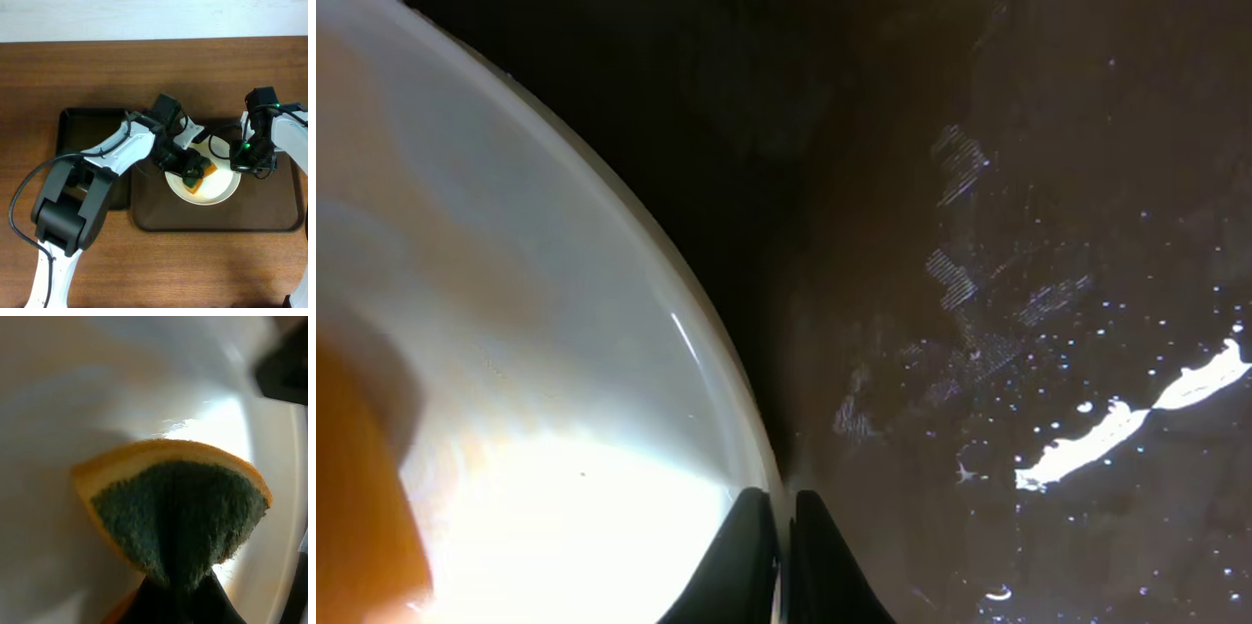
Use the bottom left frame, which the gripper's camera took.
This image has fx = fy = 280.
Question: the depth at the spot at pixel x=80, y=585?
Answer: 9.2 cm

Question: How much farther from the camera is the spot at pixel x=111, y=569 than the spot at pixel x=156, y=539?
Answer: 2.3 cm

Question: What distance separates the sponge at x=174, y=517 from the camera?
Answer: 7.7 cm

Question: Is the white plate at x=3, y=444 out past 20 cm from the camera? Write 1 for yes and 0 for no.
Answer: 0

